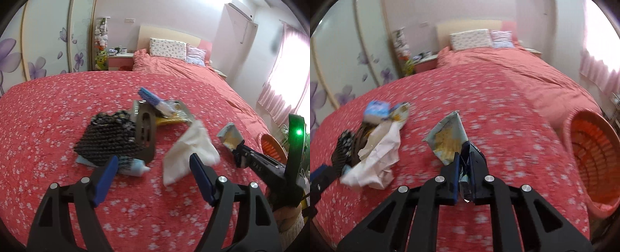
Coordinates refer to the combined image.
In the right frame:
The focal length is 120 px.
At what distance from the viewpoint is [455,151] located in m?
0.120

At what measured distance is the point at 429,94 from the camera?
26.5 cm

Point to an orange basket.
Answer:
(593, 159)

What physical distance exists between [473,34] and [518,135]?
2.023 m

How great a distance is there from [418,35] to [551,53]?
289.9cm

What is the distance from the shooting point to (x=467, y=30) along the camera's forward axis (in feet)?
5.039

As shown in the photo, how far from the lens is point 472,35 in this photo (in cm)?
152.1

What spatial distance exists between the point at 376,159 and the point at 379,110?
121 millimetres

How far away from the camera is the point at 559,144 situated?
0.137 metres

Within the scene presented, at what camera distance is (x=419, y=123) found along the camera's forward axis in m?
0.201

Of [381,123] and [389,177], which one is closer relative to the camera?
[389,177]

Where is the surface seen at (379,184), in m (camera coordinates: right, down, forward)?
(-0.098, 0.067, 0.097)

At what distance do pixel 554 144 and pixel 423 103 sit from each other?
254 millimetres

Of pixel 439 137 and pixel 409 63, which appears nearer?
pixel 439 137

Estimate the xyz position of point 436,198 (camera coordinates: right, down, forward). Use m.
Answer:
(-0.017, 0.045, 0.062)

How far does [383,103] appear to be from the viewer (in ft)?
0.682

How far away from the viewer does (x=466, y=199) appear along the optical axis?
0.329ft

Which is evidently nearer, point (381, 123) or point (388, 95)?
point (381, 123)
